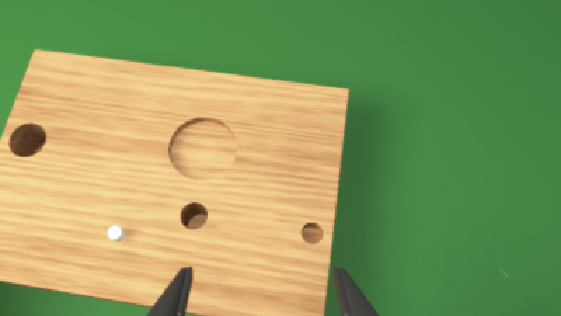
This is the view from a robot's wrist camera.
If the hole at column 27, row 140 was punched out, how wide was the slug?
2 centimeters
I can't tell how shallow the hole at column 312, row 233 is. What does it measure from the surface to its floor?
1 centimeter
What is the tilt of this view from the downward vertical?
22°
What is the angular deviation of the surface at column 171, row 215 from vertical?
90°
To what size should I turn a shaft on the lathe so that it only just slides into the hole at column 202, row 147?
4 centimeters
